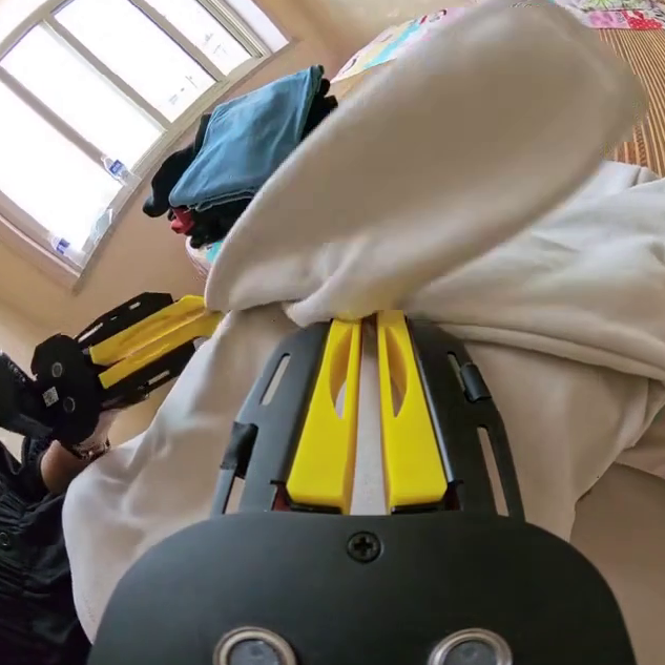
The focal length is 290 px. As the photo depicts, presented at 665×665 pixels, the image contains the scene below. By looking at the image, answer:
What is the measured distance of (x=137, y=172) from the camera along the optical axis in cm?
135.7

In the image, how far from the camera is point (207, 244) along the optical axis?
2.889 feet

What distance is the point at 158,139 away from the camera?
4.537 feet

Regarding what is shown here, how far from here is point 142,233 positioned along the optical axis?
1.387 metres

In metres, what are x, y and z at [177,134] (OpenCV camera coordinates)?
(-0.970, -1.170, 1.405)

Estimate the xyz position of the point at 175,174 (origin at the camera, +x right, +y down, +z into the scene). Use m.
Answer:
(-0.432, -0.417, 0.667)

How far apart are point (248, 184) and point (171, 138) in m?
1.516

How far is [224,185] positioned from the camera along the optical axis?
1.683 feet

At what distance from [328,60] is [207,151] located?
5.983ft

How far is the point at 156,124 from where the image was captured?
1.348 m

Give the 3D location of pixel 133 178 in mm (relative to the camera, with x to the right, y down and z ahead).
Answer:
(-1146, -850, 1319)

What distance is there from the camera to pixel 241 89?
137.2cm

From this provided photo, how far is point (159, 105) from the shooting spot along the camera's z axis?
1.315 meters

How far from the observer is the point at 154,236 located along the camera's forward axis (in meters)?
1.435
